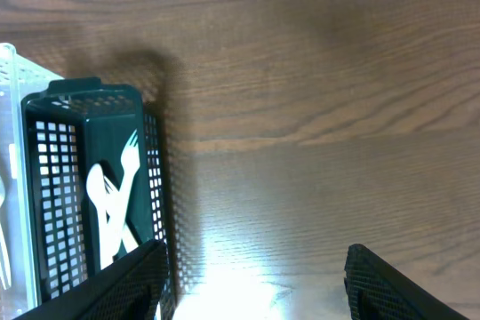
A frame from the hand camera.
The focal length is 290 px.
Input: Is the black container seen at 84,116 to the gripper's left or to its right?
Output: left
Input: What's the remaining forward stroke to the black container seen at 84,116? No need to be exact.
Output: 27 cm
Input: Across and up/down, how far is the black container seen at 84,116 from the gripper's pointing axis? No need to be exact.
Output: 21 cm to the left, 3 cm down
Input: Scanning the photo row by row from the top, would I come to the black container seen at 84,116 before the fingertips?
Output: yes
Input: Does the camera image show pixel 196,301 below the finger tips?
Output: yes
